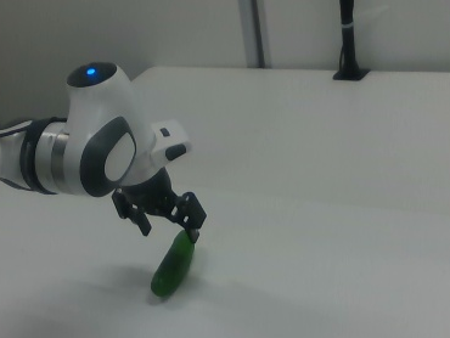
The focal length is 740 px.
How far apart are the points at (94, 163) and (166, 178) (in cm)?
19.7
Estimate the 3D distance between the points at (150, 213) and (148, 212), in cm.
0.3
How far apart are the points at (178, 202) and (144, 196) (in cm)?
5.9
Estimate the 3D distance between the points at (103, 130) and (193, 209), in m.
0.237
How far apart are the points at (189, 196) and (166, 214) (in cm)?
5.1
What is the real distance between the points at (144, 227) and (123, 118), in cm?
28.4
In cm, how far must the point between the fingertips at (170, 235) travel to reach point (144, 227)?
4.7
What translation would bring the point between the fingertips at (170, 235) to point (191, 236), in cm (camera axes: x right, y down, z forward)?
3.5, 0.1, -4.2
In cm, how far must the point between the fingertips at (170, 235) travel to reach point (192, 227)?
6.8
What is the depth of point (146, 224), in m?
1.236
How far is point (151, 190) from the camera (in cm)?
109.9
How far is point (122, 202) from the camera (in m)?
1.182
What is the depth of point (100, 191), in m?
0.966
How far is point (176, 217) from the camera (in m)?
1.155
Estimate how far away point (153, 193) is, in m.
1.105
